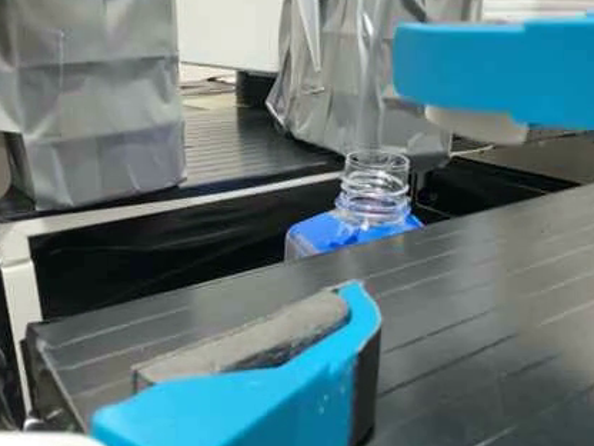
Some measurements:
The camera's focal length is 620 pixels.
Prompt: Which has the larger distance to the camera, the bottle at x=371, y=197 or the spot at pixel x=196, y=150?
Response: The spot at pixel x=196, y=150

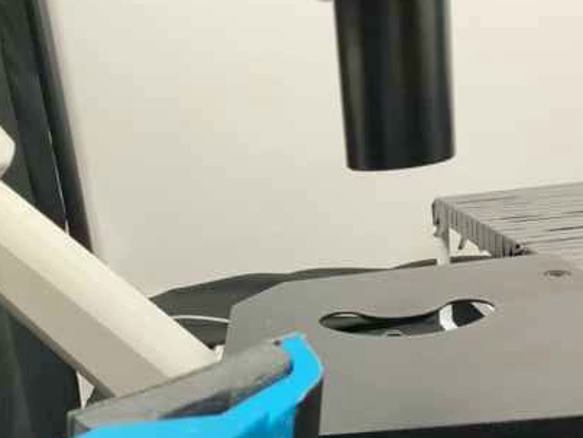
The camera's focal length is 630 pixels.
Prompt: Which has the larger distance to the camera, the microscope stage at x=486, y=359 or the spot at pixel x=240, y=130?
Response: The spot at pixel x=240, y=130

